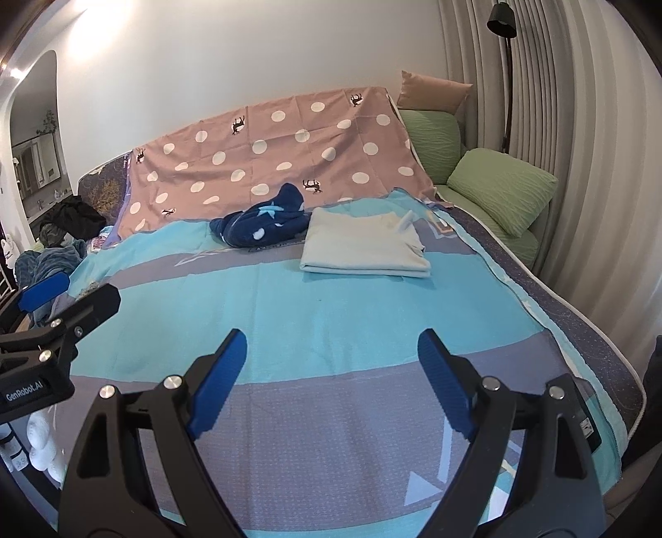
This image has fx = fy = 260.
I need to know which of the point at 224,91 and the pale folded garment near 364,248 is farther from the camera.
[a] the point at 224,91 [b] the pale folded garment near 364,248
[a] the point at 224,91
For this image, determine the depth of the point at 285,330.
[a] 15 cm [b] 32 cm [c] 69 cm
[b] 32 cm
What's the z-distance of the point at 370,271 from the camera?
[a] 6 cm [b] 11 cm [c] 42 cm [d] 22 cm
[c] 42 cm
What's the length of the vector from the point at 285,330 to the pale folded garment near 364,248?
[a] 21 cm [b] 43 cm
[a] 21 cm
